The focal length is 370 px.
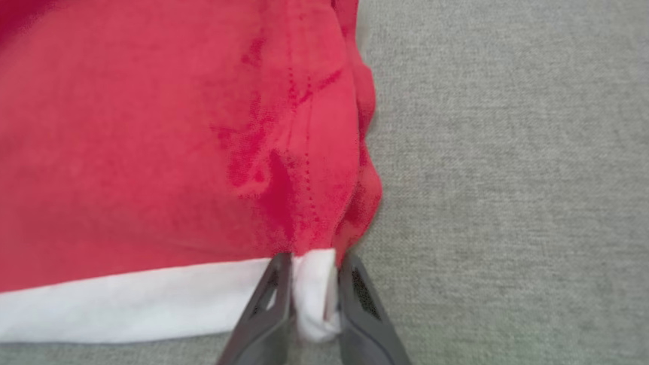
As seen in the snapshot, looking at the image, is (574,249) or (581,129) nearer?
(574,249)

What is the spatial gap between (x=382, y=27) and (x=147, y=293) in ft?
0.46

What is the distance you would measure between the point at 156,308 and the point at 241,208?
3.6cm

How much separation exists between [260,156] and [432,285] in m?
0.06

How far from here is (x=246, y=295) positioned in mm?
93

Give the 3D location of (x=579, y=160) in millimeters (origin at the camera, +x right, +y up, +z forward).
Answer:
(73, 6, 107)

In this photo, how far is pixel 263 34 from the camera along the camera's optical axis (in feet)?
0.40

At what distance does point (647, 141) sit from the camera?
107 millimetres

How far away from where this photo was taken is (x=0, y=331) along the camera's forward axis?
9.8 centimetres

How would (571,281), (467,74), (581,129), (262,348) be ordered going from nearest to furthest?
(262,348), (571,281), (581,129), (467,74)

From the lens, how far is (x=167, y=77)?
4.54 inches

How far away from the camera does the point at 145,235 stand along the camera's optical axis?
0.323 ft

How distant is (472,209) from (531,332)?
35mm

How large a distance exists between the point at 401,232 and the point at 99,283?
3.34 inches

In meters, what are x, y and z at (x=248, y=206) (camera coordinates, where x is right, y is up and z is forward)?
(-0.020, -0.006, 0.098)

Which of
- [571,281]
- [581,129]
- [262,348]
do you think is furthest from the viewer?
[581,129]

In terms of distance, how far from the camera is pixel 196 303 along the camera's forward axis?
0.09 meters

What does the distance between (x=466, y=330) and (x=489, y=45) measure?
0.11 metres

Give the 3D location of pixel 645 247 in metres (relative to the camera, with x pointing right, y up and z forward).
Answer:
(0.079, -0.016, 0.087)

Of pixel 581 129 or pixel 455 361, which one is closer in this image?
pixel 455 361

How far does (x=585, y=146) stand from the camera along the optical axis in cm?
11.0

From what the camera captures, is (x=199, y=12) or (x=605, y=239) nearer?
(x=605, y=239)

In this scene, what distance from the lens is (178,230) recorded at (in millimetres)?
98
